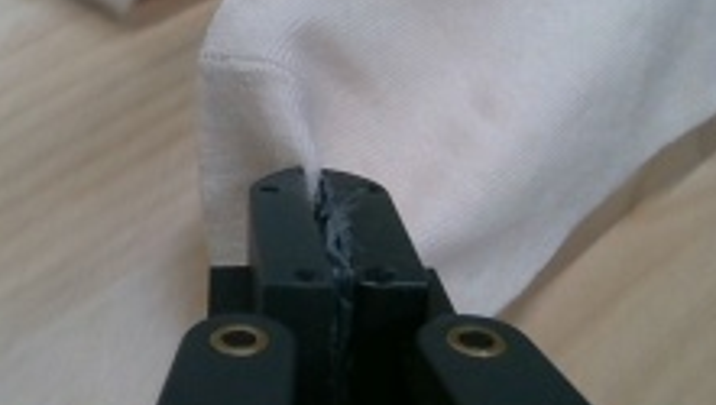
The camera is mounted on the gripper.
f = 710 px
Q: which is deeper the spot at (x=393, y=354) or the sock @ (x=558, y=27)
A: sock @ (x=558, y=27)
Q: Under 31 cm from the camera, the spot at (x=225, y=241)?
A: yes
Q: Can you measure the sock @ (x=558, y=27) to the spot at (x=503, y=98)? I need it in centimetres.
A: 2.4
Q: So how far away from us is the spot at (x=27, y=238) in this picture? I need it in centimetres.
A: 13.1
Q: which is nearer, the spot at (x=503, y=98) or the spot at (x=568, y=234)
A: spot at (x=503, y=98)
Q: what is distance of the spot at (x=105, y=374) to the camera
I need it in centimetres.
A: 12.1
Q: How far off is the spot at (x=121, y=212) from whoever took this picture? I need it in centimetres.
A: 13.9
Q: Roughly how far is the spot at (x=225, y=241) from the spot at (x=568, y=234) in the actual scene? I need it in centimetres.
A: 8.0
